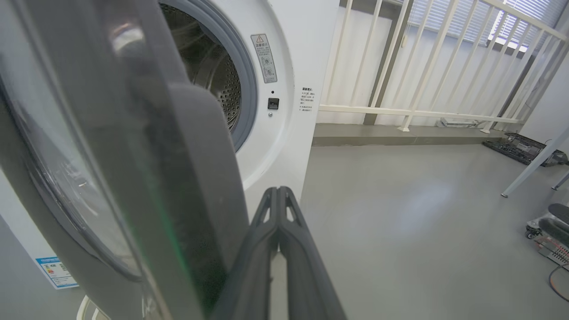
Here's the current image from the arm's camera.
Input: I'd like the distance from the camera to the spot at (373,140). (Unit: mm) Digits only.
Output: 1508
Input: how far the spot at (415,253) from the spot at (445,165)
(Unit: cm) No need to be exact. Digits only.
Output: 89
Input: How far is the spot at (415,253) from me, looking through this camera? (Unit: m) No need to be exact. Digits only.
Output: 0.72
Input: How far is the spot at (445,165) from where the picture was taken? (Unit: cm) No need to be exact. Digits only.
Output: 134
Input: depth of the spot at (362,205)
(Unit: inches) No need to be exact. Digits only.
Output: 36
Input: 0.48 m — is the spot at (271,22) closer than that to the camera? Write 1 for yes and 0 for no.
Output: 1
